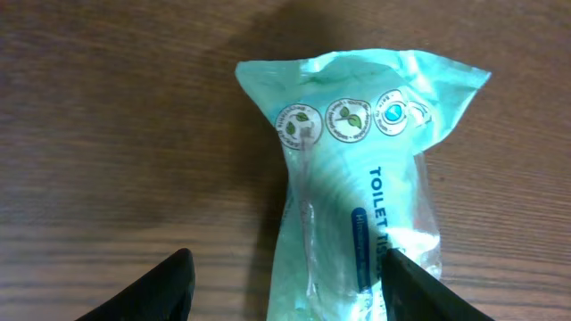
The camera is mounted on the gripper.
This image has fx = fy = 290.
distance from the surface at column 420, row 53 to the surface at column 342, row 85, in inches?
About 1.0 in, straight-line.

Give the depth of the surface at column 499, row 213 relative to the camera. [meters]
Depth: 0.161 m.

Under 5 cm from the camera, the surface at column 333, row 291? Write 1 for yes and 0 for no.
0

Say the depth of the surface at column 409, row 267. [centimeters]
Roughly 7.8 cm.

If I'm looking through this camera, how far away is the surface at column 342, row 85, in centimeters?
The surface at column 342, row 85 sits about 9.0 cm away.

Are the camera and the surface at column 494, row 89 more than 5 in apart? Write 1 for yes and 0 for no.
1

